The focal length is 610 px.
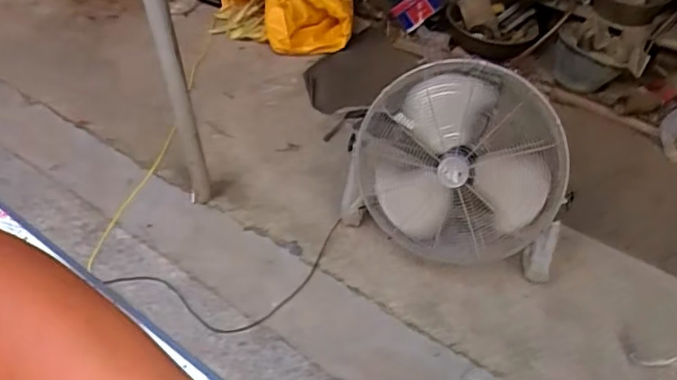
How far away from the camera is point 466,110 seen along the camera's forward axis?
60.82 inches

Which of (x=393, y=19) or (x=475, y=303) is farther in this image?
(x=393, y=19)

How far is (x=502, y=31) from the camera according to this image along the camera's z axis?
7.487 feet

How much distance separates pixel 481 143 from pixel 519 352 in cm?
53.4

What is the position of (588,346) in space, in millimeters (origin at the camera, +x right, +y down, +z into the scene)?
(635, 397, 1546)

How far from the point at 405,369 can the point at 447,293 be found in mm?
227

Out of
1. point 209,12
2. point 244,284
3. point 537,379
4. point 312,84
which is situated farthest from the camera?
point 209,12

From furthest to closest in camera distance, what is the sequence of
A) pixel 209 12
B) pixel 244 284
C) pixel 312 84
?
pixel 209 12 → pixel 312 84 → pixel 244 284

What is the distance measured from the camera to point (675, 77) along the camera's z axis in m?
2.262

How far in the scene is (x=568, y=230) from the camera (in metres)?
1.758

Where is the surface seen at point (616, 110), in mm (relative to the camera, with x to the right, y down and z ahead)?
(986, -282, 2160)

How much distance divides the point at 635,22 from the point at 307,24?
117.3cm

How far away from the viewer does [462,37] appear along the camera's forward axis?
2237 millimetres

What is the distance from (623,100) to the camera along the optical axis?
2167mm

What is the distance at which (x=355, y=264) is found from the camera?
1671 millimetres

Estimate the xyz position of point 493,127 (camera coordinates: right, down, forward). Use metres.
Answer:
(0.391, -0.158, 1.538)

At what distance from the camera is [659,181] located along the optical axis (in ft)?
6.477

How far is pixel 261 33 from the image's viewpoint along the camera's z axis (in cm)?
219.4

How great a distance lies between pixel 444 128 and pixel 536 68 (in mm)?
899

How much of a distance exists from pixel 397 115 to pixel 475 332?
618 millimetres

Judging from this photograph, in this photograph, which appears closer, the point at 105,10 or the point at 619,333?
the point at 619,333

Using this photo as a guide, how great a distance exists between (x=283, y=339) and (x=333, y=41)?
3.652ft
